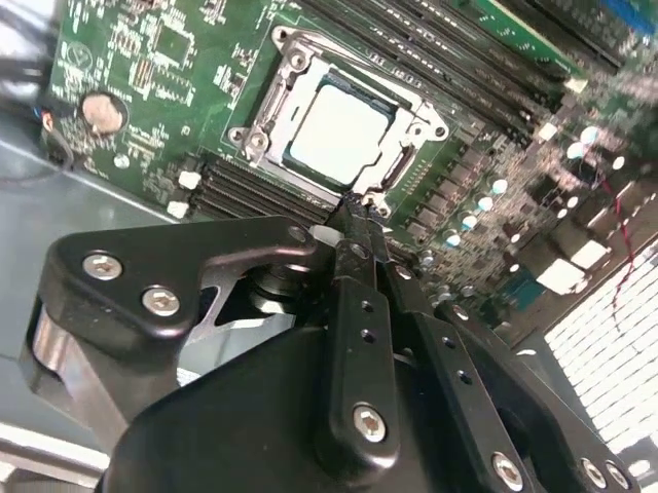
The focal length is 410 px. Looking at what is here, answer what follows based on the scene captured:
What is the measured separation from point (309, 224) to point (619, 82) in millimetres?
177

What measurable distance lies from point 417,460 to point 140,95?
0.707 ft

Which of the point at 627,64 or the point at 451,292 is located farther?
the point at 451,292

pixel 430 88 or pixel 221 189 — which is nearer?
pixel 430 88

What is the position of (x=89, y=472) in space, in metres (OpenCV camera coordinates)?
(-0.076, 0.073, 0.129)

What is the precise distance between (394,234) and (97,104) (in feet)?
0.586

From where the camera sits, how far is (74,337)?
67 millimetres

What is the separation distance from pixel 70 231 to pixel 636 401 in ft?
0.914

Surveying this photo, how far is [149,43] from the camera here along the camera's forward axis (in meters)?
0.198

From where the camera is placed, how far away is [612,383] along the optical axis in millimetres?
196

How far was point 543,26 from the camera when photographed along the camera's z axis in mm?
184

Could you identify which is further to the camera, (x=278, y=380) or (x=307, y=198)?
(x=307, y=198)

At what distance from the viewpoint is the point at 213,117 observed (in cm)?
21.7

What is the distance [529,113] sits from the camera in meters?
0.204

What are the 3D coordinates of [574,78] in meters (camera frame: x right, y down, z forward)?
(0.110, -0.074, 0.180)

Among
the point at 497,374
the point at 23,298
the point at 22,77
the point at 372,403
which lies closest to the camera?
the point at 372,403

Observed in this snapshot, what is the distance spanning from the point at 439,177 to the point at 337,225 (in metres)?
0.104

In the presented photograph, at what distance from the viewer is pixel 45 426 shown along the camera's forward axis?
123 millimetres

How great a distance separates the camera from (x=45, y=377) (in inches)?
2.98

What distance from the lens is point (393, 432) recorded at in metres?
0.062

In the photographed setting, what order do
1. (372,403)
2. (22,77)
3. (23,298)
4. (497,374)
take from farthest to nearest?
(22,77), (23,298), (497,374), (372,403)

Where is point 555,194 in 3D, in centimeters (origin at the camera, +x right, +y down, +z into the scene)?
(12.6, -2.8, 22.3)

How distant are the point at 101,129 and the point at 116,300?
18.8cm
